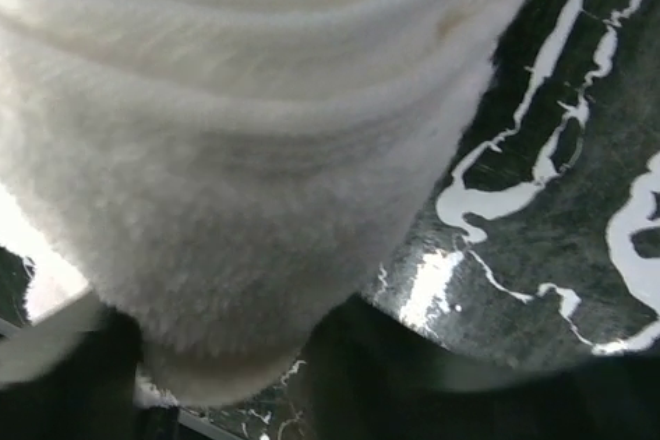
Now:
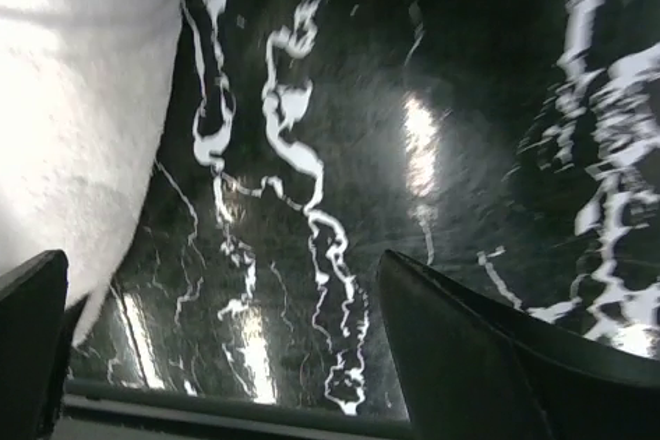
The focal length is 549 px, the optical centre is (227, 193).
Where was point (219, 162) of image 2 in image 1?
[477, 232]
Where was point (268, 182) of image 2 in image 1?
[554, 291]
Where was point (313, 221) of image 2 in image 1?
hidden
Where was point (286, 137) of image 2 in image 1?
[647, 243]
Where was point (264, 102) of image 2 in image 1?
[645, 174]
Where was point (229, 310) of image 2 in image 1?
hidden
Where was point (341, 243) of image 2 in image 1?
hidden
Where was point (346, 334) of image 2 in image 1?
out of view
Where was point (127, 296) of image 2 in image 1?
hidden
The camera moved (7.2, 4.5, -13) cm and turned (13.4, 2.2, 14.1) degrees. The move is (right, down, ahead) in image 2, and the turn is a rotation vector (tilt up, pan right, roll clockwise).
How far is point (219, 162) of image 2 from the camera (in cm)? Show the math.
Same point in image 1: (477, 232)
Lens distortion: small
With the camera's turn undone = (477, 232) rotated by (-13.4, -2.2, -14.1) degrees = (477, 301)
Parallax in x = 477 - 219 = 258 px
Pixels from centre = 477 - 227 = 250 px
Depth = (focal length * move right - pixels from centre * move ahead) / parallax = (549 * 7.2 - 250 * (-13)) / 258 = (3952.8 - (-3250)) / 258 = 7202.8 / 258 = 27.9 cm
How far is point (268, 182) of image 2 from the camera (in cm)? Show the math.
Same point in image 1: (554, 291)
Lens distortion: small
With the camera's turn undone = (554, 291) rotated by (-13.4, -2.2, -14.1) degrees = (573, 341)
Parallax in x = 573 - 268 = 305 px
Pixels from centre = 573 - 227 = 346 px
Depth = (focal length * move right - pixels from centre * move ahead) / parallax = (549 * 7.2 - 346 * (-13)) / 305 = (3952.8 - (-4498)) / 305 = 8450.8 / 305 = 27.7 cm
